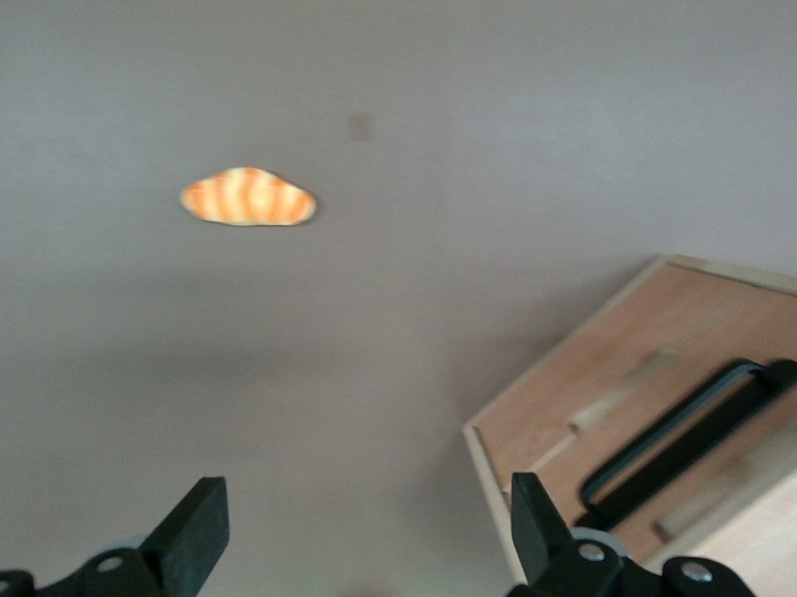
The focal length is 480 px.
can see the roll ... 1
